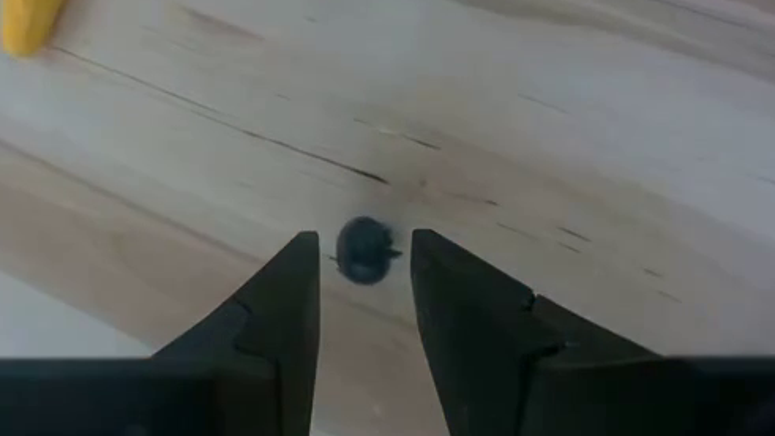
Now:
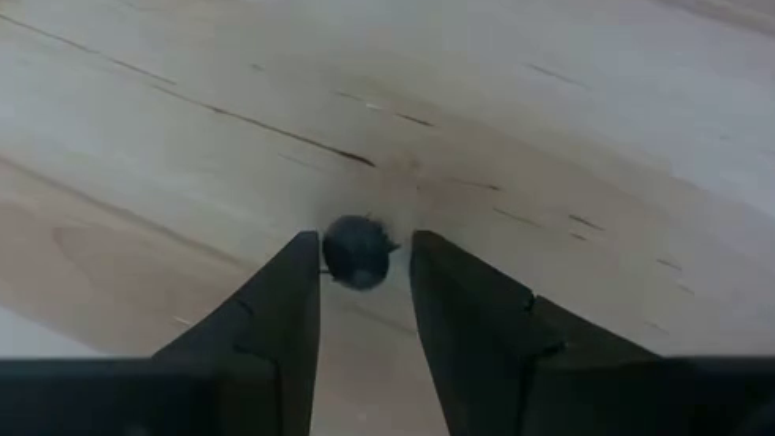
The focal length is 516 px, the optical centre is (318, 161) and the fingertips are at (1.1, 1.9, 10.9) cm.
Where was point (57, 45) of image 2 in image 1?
[119, 79]
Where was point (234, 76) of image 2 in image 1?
[266, 105]
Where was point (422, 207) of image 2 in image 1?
[427, 219]
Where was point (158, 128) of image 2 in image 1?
[200, 149]
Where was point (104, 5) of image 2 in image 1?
[160, 46]
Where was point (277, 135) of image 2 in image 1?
[301, 155]
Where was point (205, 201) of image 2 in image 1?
[238, 211]
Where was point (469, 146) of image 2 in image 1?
[470, 166]
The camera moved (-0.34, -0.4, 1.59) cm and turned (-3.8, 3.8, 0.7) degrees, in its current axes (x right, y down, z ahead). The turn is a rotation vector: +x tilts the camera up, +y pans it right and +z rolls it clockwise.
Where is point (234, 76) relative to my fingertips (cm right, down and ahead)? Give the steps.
Same point in image 1: (266, 105)
Lens distortion: small
Corrected for the turn = (266, 105) rotated by (3.8, -3.8, -0.7) degrees = (230, 70)
Disparity in y = 70 - 76 = -6 px, too small to triangulate
Estimated depth ~ 10.6 cm
Right of the camera = (x - centre x) * depth / focal length = (234 - 318) * 10.6 / 516 = -1.7 cm
Down from the camera = (y - centre y) * depth / focal length = (76 - 161) * 10.6 / 516 = -1.7 cm
From the fingertips = (right, down, depth) - fingertips = (-1.7, -1.7, 10.6) - (1.1, 1.9, 10.9) = (-2.8, -3.6, -0.3) cm
Is that point where the fingertips would close? no
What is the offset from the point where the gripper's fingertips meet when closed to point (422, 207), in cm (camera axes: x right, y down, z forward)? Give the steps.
Same point in image 1: (427, 219)
Lens distortion: small
Corrected for the turn = (427, 219) rotated by (3.8, -3.8, -0.7) degrees = (392, 183)
Disparity in x = 392 - 422 = -30 px
Pixels from centre = 392 - 318 = 74 px
Depth = (focal length * move right - pixels from centre * move ahead) / disparity = (516 * (-0.34) - 74 * 1.59) / (-30) = (-175.44 - 117.66) / (-30) = -293.1 / (-30) = 9.8 cm
Right of the camera = (x - centre x) * depth / focal length = (422 - 318) * 9.8 / 516 = 2.0 cm
Down from the camera = (y - centre y) * depth / focal length = (207 - 161) * 9.8 / 516 = 0.9 cm
From the fingertips = (right, down, depth) - fingertips = (2.0, 0.9, 9.8) - (1.1, 1.9, 10.9) = (0.9, -1.0, -1.1) cm
Is that point where the fingertips would close? maybe
